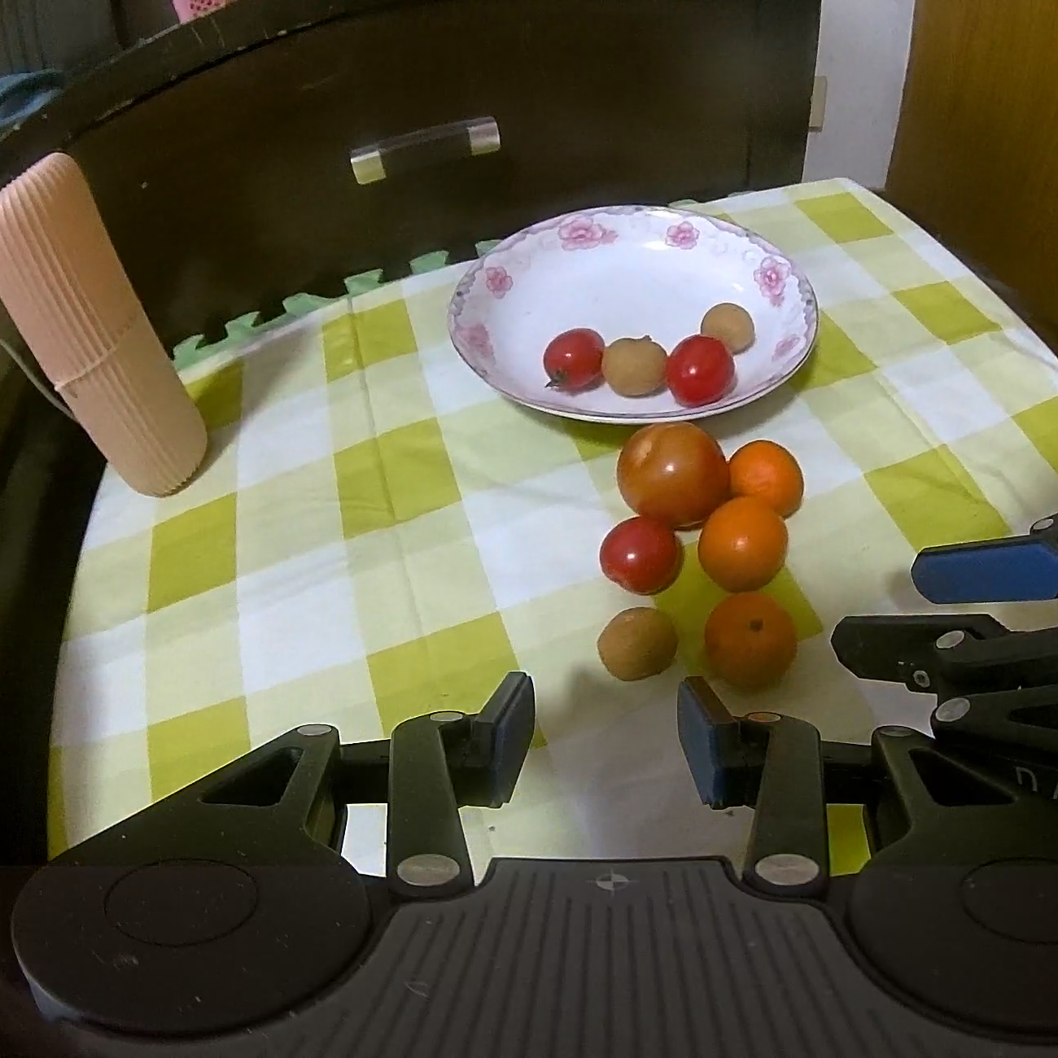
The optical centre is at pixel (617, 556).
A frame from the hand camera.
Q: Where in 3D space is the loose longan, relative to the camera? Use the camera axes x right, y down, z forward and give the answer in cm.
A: 0.9, 3.1, 20.5
